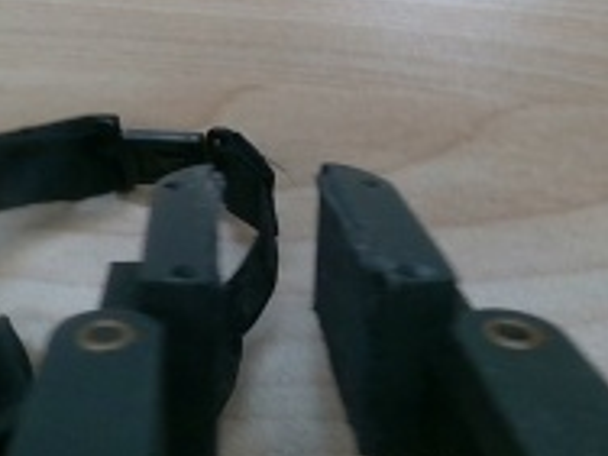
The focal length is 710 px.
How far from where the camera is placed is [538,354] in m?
0.071

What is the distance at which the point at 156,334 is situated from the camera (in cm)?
7.0

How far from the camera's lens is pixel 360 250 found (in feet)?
0.265

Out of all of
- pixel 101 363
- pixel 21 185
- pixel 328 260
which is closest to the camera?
pixel 101 363

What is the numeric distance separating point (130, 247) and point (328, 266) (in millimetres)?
51

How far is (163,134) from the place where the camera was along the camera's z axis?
13.1 centimetres

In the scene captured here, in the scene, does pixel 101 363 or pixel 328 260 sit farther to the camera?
pixel 328 260

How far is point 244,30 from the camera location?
15.2 cm

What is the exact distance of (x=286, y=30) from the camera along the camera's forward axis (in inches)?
6.00

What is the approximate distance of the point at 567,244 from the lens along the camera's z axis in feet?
0.429

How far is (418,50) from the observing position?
15.0 cm

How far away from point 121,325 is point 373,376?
0.091 ft

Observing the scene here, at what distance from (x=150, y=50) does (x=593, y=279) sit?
98 millimetres

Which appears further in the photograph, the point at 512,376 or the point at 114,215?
the point at 114,215

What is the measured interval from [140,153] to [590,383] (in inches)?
3.61

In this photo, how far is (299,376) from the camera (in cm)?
12.0

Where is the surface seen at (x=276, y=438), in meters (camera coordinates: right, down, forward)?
(-0.005, 0.034, 0.116)

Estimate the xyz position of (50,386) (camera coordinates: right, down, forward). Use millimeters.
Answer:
(-23, 14, 62)

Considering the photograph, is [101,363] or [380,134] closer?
[101,363]

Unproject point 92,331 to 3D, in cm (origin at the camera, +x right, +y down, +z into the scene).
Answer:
(-2.2, 1.1, 7.0)

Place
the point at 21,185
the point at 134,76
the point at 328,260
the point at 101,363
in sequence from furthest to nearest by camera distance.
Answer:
the point at 134,76
the point at 21,185
the point at 328,260
the point at 101,363

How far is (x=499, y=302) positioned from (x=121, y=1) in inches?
4.10

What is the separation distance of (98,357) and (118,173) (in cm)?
7.3
